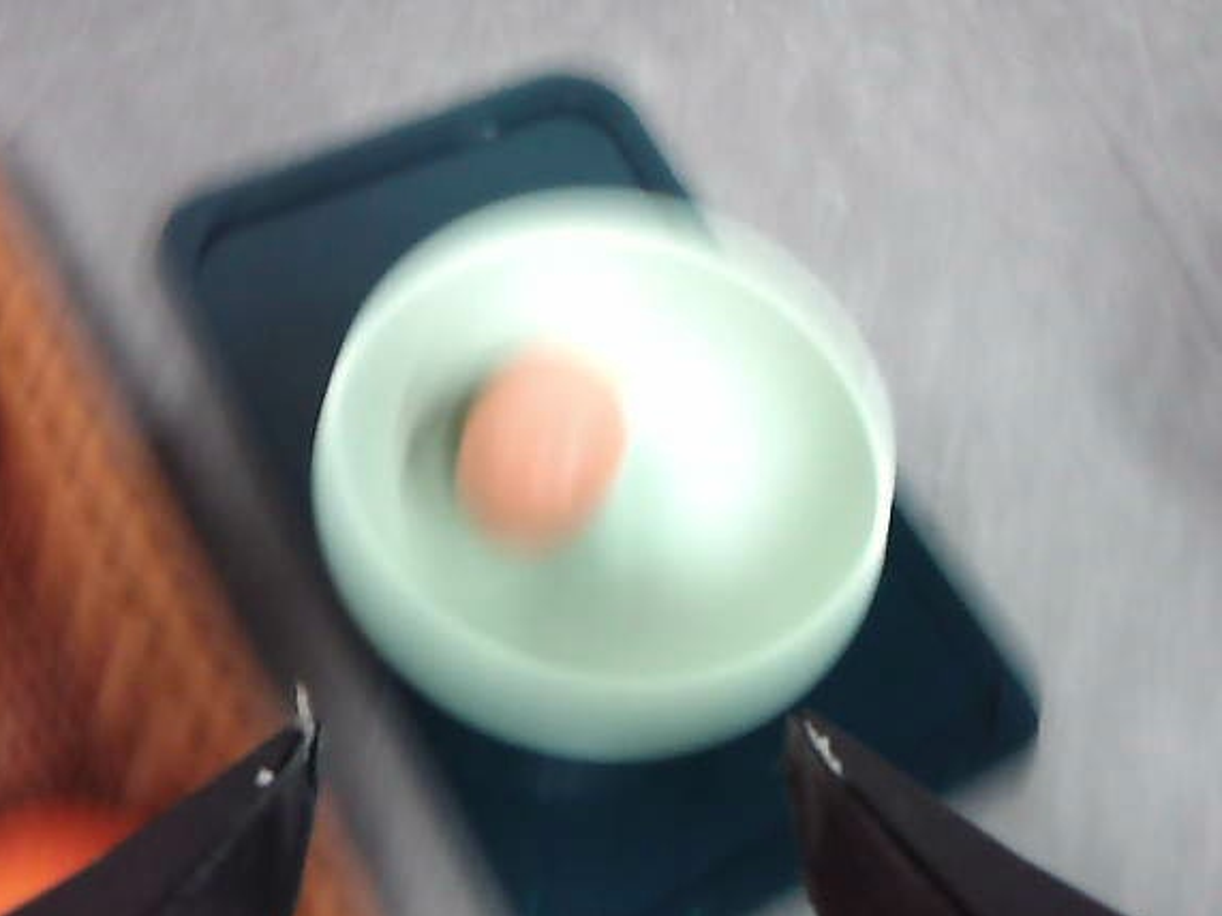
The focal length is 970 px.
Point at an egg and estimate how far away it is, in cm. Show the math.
Location: (538, 450)
Edge pixels: (495, 538), (584, 360)
Span in pixels = √((584 − 495)² + (538 − 360)²) = 199 px
Physical span ≈ 5.4 cm
Depth = focal length × physical span ÷ span in pixels = 970 × 5.4 ÷ 199 = 26.3 cm
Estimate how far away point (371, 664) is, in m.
0.27
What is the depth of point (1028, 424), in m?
0.32
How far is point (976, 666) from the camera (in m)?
0.29
